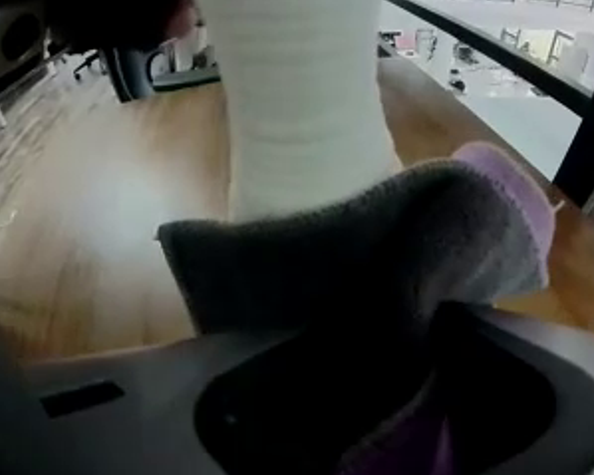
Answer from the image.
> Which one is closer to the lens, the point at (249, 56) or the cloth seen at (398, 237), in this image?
point at (249, 56)
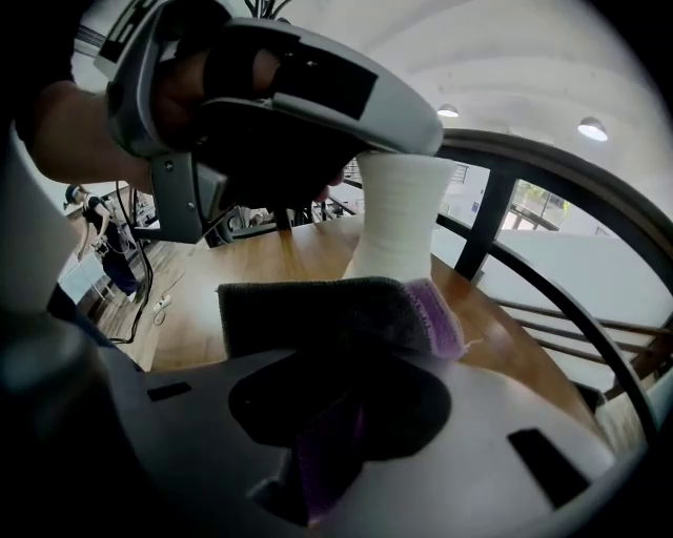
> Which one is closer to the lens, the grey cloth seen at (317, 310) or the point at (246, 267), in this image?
grey cloth seen at (317, 310)
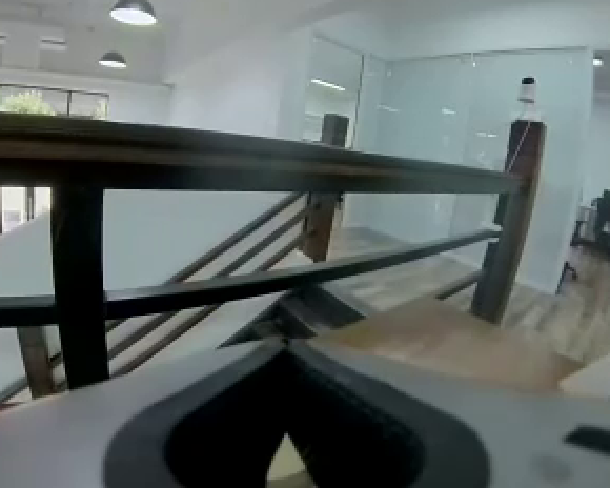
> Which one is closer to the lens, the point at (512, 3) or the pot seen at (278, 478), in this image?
pot seen at (278, 478)
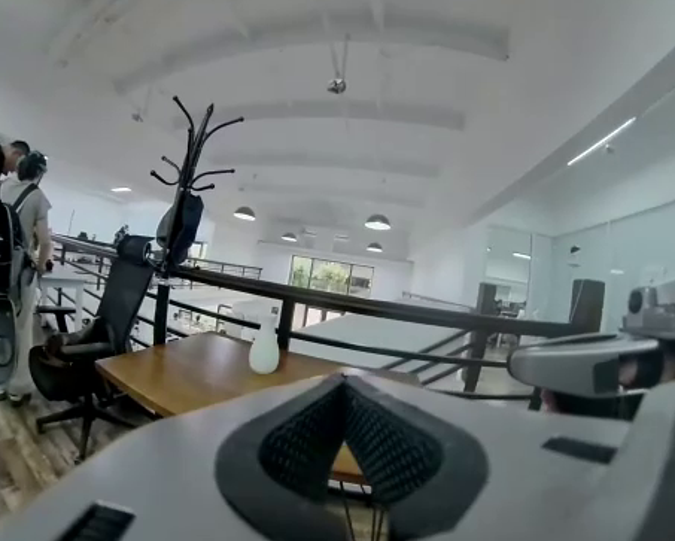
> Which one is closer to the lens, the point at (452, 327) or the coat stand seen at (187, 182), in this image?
coat stand seen at (187, 182)
